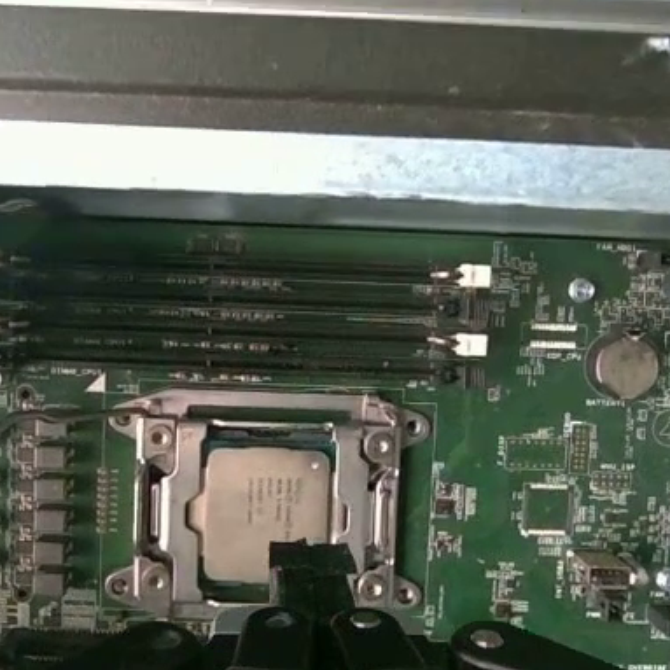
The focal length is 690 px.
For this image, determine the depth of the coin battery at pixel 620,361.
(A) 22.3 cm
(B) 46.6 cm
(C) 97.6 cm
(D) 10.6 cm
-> A
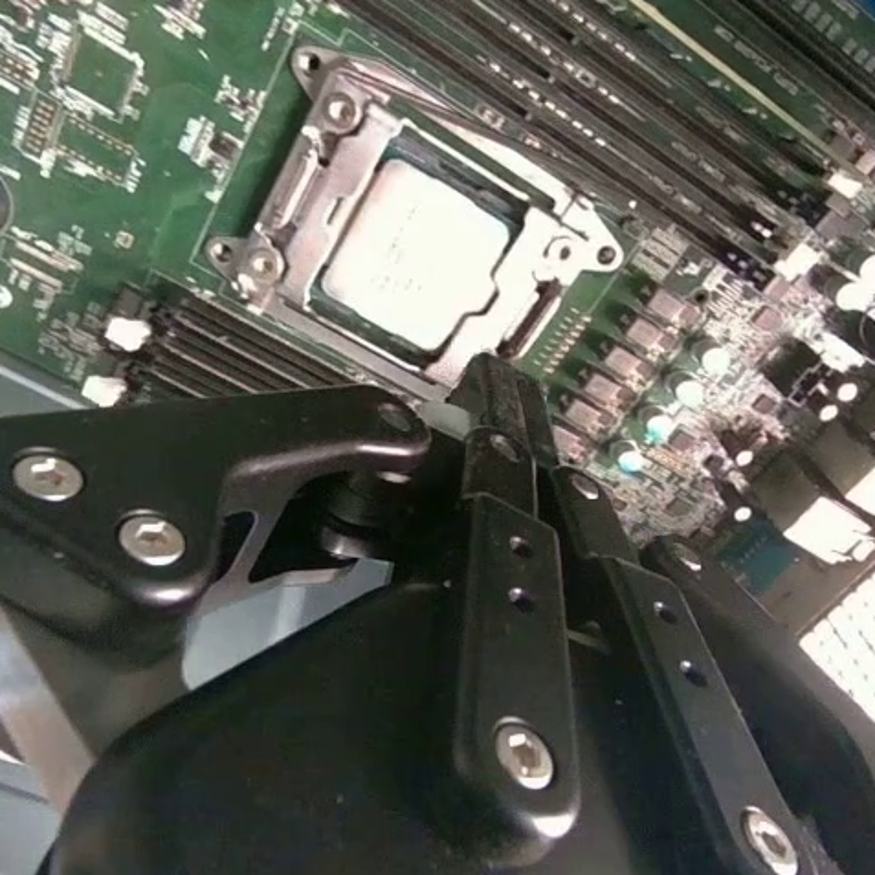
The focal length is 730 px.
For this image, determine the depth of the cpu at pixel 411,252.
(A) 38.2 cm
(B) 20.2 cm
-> B
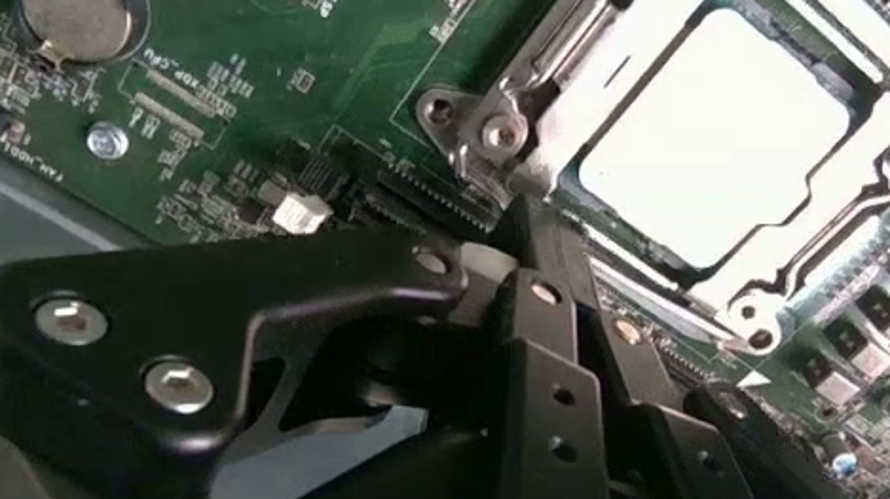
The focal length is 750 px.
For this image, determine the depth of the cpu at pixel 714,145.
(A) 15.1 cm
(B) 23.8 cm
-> A
